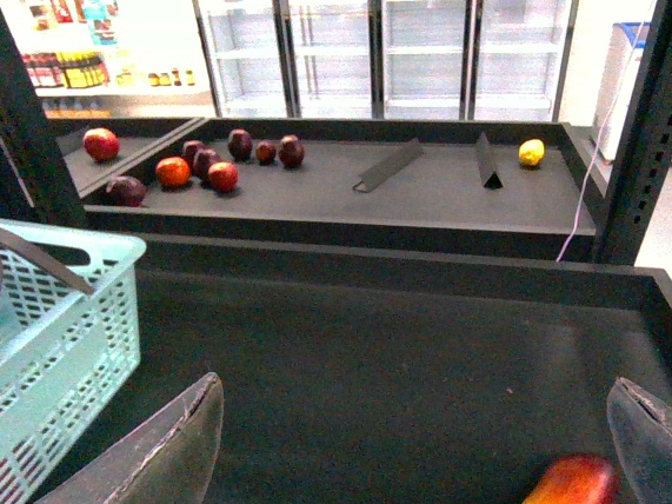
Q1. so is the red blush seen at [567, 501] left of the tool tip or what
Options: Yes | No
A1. No

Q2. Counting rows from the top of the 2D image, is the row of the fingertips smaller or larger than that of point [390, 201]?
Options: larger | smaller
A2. larger

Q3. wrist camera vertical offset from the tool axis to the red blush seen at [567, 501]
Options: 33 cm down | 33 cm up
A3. 33 cm down

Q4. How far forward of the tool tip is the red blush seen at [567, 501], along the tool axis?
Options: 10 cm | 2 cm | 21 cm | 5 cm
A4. 21 cm

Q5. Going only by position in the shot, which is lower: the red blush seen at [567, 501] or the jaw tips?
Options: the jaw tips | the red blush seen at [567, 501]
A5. the red blush seen at [567, 501]

